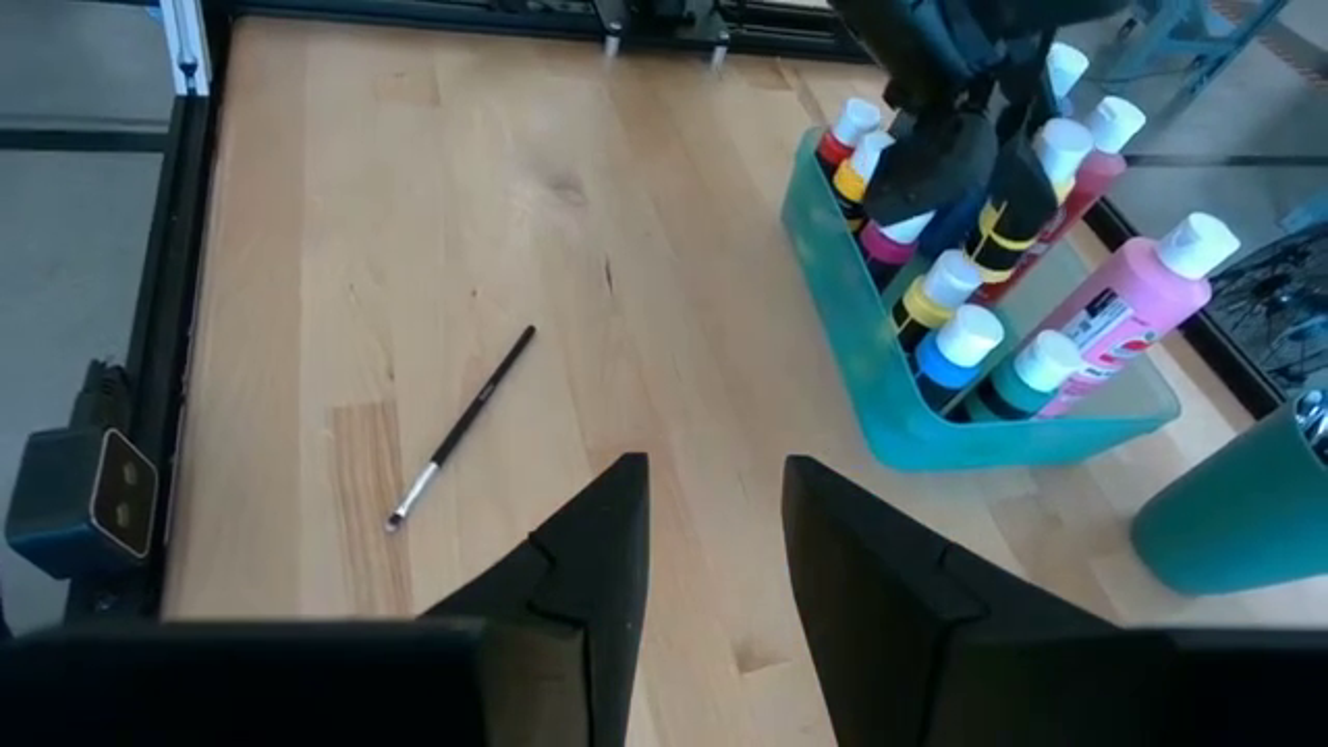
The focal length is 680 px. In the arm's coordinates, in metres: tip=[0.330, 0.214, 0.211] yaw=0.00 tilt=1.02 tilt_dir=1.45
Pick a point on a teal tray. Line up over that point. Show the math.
Teal tray: pixel (916, 438)
Where the gripper would land: (582, 725)
Error right in the picture ≈ 0.174 m
Error up in the picture ≈ 0.145 m
Picture right, in the arm's axes = (cos(yaw), sin(yaw)) = (cos(0.00), sin(0.00)) = (1.000, 0.000)
Picture up, in the arm's axes = (-sin(yaw), cos(yaw)) = (0.000, 1.000)
Move = error right × picture right + error up × picture up = 0.174 × (1.000, 0.000) + 0.145 × (0.000, 1.000) = (0.174, 0.145) m
Goal = tip + move = (0.330, 0.214) + (0.174, 0.145) = (0.504, 0.359) m
Distance to move = √(0.174² + 0.145²) = 0.226 m
Lined up before the move (within 0.02 m)? 0.226 ≥ 0.02, so no
